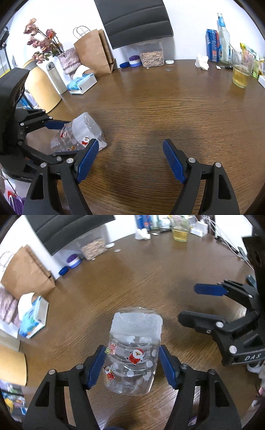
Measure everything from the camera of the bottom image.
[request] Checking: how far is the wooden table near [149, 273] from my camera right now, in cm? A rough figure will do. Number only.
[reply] 22
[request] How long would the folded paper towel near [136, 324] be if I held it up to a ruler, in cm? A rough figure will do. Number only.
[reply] 6
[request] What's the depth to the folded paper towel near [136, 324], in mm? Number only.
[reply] 119
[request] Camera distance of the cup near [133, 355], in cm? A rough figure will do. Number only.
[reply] 10
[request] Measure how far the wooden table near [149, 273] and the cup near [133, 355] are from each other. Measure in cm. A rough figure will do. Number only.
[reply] 19
